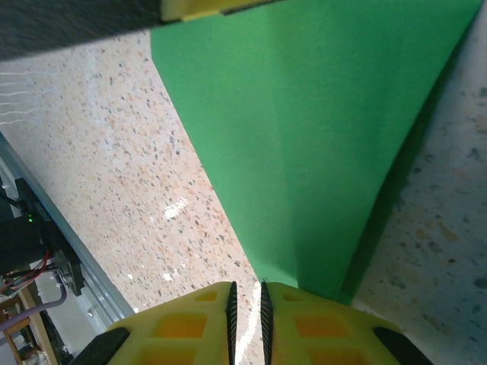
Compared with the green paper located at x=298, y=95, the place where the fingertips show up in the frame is lower.
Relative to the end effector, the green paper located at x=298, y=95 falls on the right.
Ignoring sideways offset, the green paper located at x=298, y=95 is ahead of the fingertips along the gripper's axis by 0.012 meters.
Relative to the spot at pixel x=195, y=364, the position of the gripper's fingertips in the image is higher.
